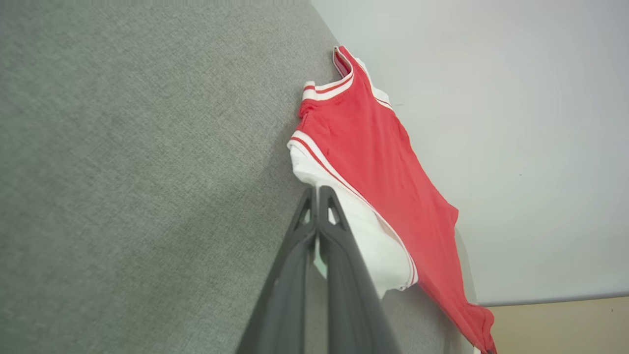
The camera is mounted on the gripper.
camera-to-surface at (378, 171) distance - 11.9 inches
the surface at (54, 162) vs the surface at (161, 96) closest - the surface at (54, 162)
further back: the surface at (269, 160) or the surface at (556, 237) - the surface at (556, 237)
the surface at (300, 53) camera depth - 10.2 inches
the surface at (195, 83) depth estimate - 6.0 inches
